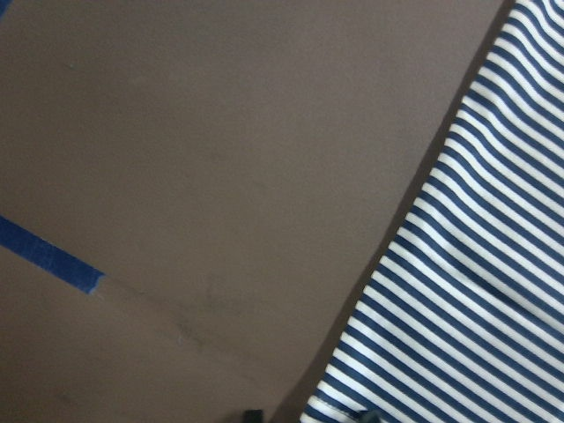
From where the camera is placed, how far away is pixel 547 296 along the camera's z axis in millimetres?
157

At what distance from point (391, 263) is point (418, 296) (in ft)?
0.053

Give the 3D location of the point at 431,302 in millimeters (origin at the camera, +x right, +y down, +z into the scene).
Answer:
(57, 34, 157)

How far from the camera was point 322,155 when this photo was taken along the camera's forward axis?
162 mm

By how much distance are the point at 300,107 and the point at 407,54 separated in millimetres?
48

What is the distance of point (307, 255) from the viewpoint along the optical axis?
0.160 m

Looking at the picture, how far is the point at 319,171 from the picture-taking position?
6.38 inches

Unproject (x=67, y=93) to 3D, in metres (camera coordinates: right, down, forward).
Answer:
(-0.087, -0.049, 0.166)

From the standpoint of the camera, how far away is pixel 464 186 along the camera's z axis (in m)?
0.159

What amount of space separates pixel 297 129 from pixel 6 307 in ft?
0.443

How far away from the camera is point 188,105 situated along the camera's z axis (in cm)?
16.4

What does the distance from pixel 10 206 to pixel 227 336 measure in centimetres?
10.1

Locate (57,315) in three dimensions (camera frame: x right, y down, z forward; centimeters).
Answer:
(-8.8, 4.0, 16.1)

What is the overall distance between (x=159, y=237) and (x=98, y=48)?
81 millimetres

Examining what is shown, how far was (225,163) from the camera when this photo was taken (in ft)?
0.534

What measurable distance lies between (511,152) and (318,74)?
8.2 centimetres

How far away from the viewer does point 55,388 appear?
15.9 cm

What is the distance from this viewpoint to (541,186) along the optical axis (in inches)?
6.29
